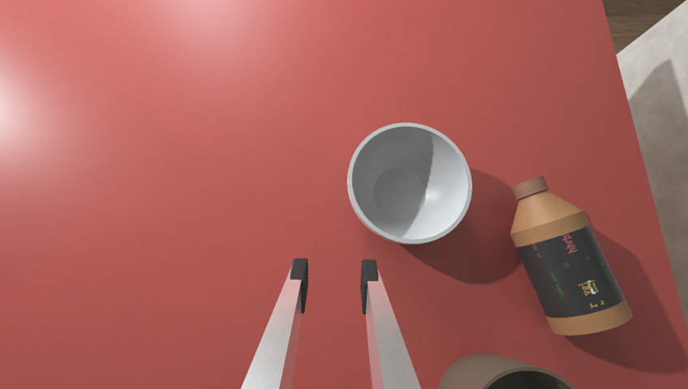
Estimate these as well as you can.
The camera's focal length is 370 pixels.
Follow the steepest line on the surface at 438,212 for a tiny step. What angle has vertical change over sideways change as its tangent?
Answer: 49 degrees
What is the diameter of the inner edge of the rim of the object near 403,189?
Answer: 106 mm
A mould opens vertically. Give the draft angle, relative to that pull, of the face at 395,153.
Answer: 44 degrees
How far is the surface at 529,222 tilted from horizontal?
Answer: 64 degrees
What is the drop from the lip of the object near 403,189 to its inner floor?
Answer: 47 mm
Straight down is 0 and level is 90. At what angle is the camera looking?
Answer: 14 degrees
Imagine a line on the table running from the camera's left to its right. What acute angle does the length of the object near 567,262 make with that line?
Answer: 72 degrees
